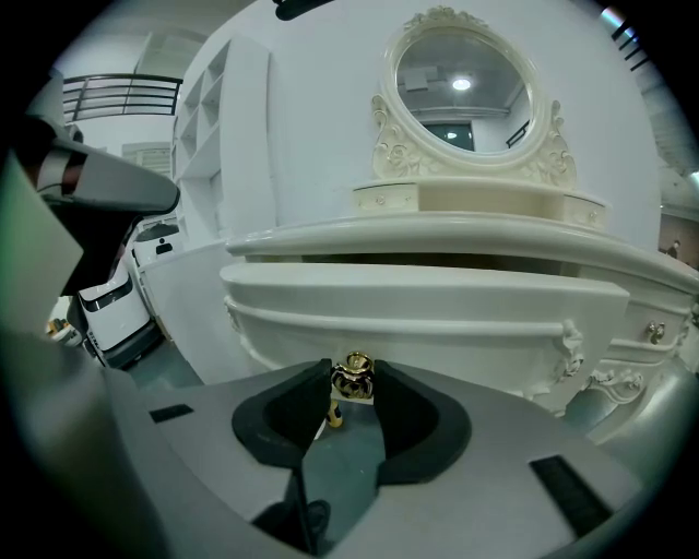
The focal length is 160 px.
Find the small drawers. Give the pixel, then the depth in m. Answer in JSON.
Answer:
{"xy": [386, 199], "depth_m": 0.374}

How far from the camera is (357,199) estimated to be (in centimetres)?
41.3

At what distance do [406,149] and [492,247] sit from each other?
18.76 inches

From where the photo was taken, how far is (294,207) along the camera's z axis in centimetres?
68.6

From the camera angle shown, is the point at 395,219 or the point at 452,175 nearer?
the point at 395,219

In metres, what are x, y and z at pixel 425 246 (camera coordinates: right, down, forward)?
(0.056, -0.027, 0.119)

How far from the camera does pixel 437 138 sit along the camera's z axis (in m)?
0.352

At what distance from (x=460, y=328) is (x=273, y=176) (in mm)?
906

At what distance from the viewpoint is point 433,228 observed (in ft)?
0.363

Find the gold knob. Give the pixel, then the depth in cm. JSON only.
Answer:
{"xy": [353, 378], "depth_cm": 9.7}

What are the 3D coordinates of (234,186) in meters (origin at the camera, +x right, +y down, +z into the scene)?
(-0.473, -0.382, 0.525)

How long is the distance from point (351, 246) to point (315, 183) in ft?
2.000

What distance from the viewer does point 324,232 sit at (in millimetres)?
138

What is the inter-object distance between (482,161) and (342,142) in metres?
0.464

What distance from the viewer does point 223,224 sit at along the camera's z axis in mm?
975

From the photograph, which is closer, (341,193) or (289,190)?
(341,193)

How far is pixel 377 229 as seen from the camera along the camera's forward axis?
0.123 m

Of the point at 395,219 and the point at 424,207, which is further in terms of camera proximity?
the point at 424,207

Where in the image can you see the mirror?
[464,94]

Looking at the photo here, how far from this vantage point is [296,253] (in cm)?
16.8
